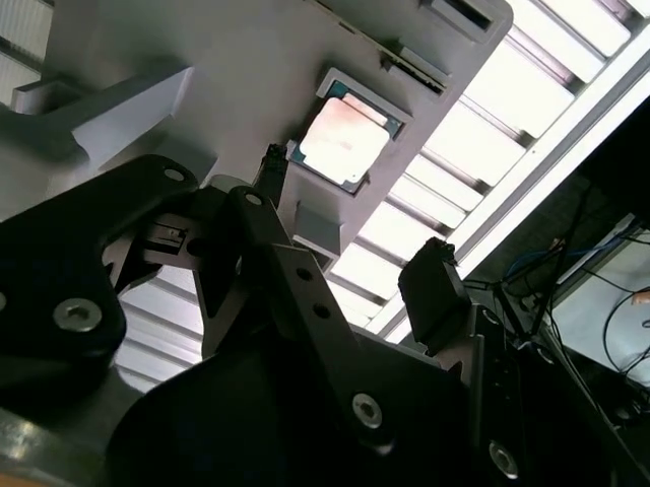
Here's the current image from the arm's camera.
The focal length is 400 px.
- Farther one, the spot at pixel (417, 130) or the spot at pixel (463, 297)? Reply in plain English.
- The spot at pixel (417, 130), by depth.
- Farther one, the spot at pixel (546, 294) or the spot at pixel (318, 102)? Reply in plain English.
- The spot at pixel (546, 294), by depth.
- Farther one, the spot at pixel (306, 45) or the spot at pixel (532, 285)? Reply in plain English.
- The spot at pixel (532, 285), by depth.
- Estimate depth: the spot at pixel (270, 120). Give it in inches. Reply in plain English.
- It's roughly 9.7 in from the lens.
